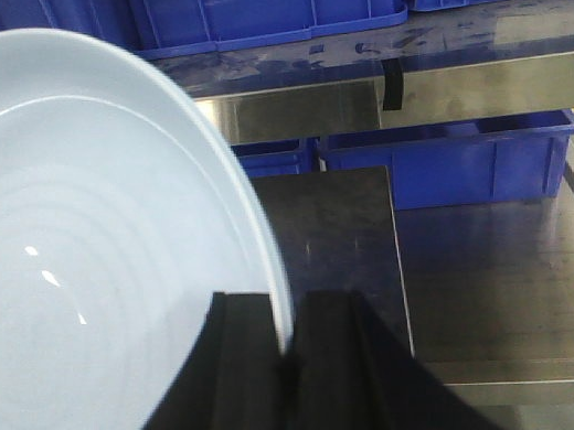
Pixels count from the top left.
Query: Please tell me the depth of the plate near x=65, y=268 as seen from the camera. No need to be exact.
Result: 0.16 metres.
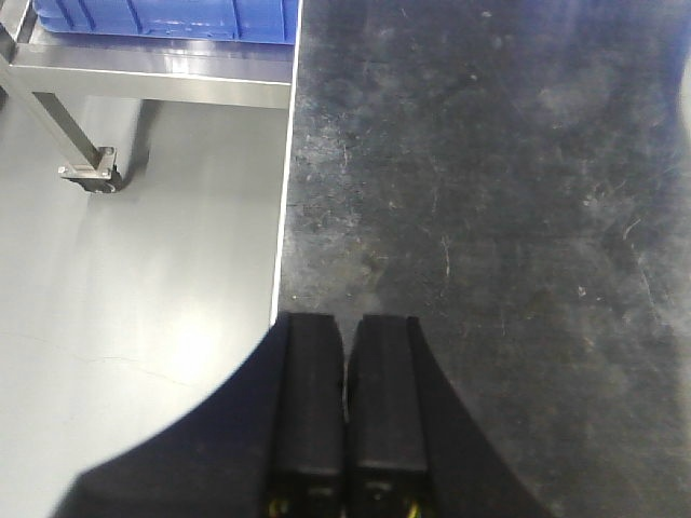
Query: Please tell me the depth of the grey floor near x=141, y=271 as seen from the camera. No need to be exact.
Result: 1.08 metres.
